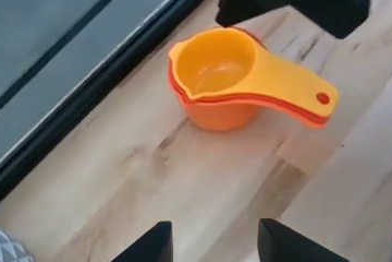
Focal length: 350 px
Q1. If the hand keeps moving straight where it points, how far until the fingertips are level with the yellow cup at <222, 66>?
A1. 24.1 centimetres.

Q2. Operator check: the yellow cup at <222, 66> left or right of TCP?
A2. Right.

